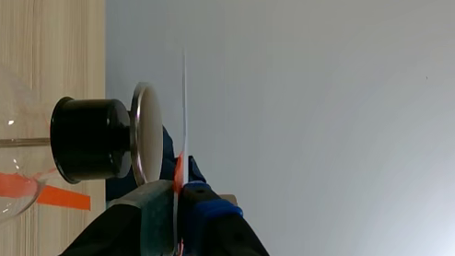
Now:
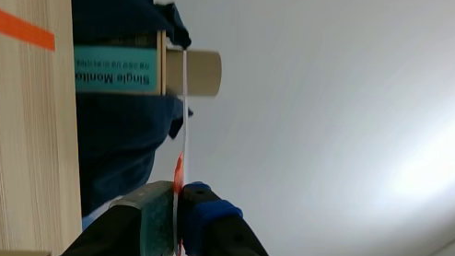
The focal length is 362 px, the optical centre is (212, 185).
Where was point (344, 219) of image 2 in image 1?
out of view
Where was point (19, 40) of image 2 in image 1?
[62, 206]
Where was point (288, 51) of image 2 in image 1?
[301, 182]
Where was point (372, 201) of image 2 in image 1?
out of view
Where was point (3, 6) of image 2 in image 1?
[51, 183]
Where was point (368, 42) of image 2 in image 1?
[375, 168]
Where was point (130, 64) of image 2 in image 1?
hidden
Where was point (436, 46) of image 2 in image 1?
[440, 165]
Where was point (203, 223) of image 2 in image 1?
on the gripper
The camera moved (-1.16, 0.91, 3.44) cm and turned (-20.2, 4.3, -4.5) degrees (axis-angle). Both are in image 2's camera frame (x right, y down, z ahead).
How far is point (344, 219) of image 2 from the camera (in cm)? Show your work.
Match in image 1: out of view, so can't triangulate
Estimated depth: about 193.4 cm
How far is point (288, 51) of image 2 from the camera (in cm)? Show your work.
Match in image 1: (301, 182)
Lens distortion: small
Without the rotation = (301, 182) rotated by (20.2, -4.3, 4.5) degrees = (282, 56)
Disparity in x = 282 - 288 = -6 px, too small to triangulate
Estimated depth: about 106.5 cm
